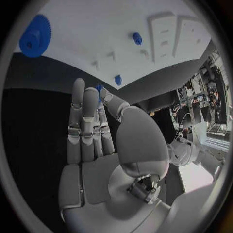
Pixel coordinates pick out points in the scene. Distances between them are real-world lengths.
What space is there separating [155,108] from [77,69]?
51.51 inches

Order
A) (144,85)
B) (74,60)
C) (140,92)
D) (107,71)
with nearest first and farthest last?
(74,60)
(107,71)
(144,85)
(140,92)

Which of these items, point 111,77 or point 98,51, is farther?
point 111,77

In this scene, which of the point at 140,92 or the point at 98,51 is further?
the point at 140,92

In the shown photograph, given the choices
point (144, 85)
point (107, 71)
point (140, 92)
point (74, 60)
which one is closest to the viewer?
point (74, 60)

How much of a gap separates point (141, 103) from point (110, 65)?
1.121 meters

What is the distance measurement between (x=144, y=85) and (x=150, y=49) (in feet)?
0.676

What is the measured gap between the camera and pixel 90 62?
0.121 m

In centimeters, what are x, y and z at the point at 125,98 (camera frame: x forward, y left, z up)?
(43.2, -6.5, 9.7)

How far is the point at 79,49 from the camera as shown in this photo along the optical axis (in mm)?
83

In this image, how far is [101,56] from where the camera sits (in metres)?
0.115

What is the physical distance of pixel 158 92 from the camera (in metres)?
0.451

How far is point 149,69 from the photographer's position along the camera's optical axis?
179 millimetres

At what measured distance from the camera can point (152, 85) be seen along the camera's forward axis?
12.38 inches

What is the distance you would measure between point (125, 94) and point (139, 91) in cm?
8.6

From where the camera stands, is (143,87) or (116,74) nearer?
(116,74)

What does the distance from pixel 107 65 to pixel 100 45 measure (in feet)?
0.173

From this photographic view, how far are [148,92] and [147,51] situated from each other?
33.1 cm

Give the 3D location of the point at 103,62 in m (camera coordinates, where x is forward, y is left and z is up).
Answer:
(0.129, 0.027, 0.100)

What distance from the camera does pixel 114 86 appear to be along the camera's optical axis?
24.6 cm

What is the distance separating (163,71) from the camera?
0.198m

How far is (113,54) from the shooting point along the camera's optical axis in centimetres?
11.7

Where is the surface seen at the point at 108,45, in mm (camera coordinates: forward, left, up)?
(95, 13, 106)
